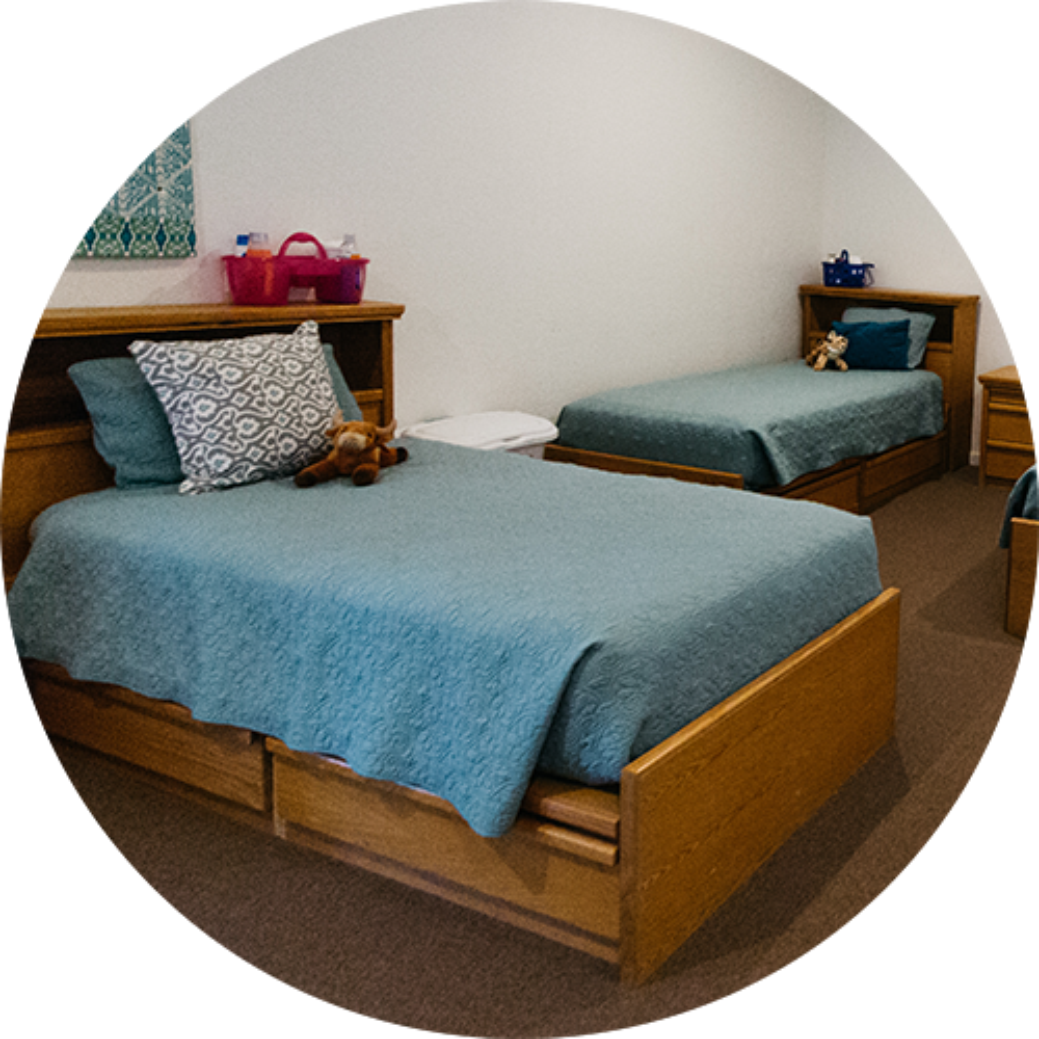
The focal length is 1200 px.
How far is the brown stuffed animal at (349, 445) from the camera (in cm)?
292.0
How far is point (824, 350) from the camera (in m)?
5.637
